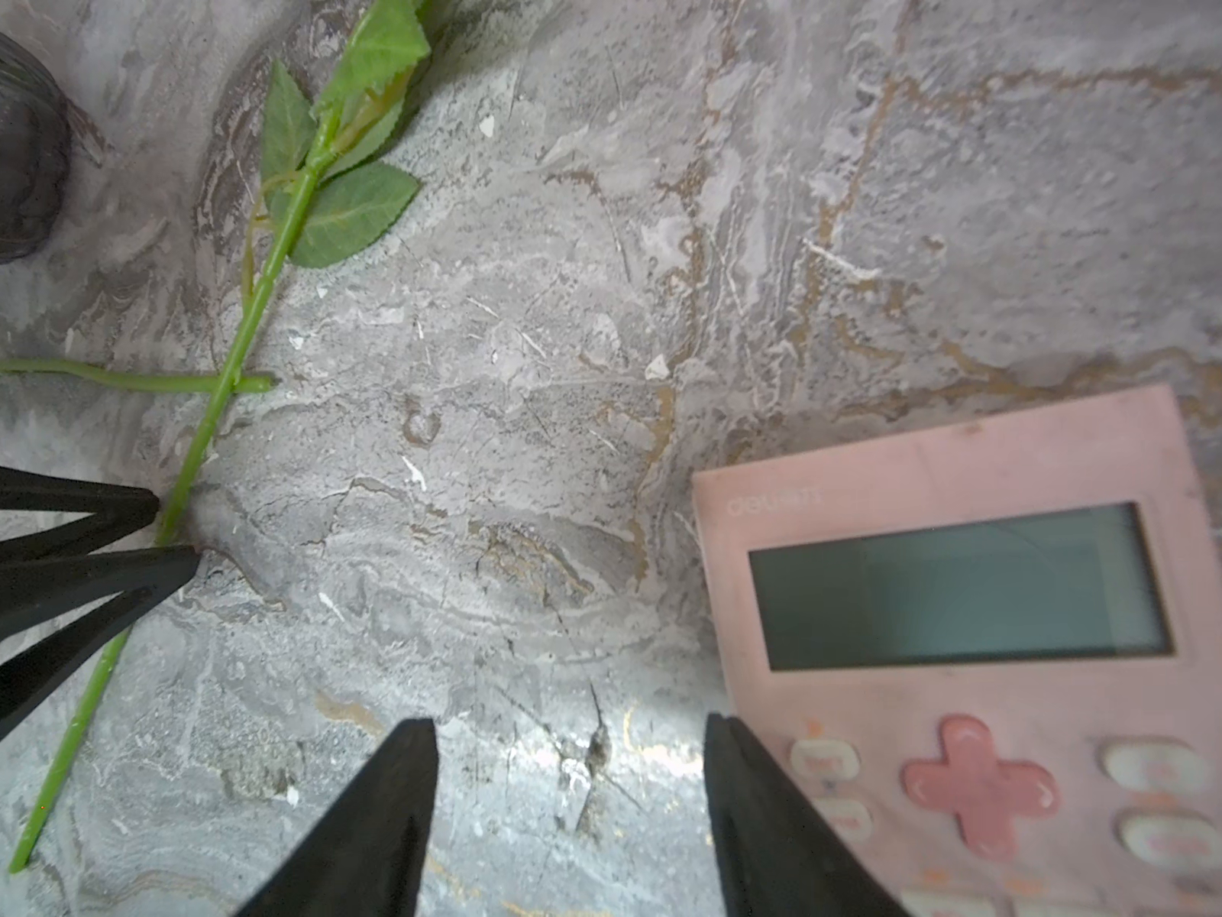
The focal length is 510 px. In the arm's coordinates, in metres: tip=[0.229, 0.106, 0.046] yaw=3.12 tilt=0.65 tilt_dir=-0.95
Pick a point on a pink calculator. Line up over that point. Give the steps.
Pink calculator: at (987, 676)
Going straight down, the gripper lands at: (644, 669)
Gap right in the picture ≈ 0.068 m
Gap up in the picture ≈ 0.013 m
Picture right, in the arm's axes = (cos(yaw), sin(yaw)) = (cos(3.12), sin(3.12)) = (-1.000, 0.022)
Picture up, in the arm's axes = (-sin(yaw), cos(yaw)) = (-0.022, -1.000)
Move = gap right · picture right + gap up · picture up = 0.068 · (-1.000, 0.022) + 0.013 · (-0.022, -1.000) = (-0.068, -0.012) m
New position = tip + move = (0.229, 0.106) + (-0.068, -0.012) = (0.161, 0.094) m
Length of the move = √((-0.068)² + (-0.012)²) = 0.069 m
Lined up before the move (within 0.02 m)? 0.069 ≥ 0.02, so no
